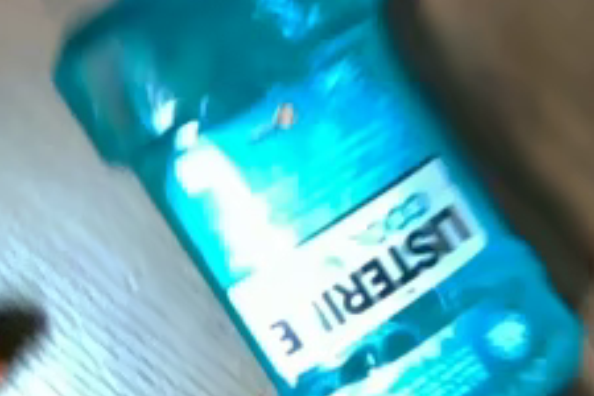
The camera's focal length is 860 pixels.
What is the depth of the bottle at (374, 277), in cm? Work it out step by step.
Real size ≈ 6.4 cm
Edge pixels: (252, 347), (495, 208)
Size in pixels = √((495 - 252)² + (347 - 208)²) = 280 px
Distance from the camera = focal length × real size / size in pixels = 860 × 6.4 / 280 = 19.7 cm
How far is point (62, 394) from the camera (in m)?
0.227
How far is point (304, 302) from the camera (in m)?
0.190
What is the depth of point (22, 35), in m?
0.226
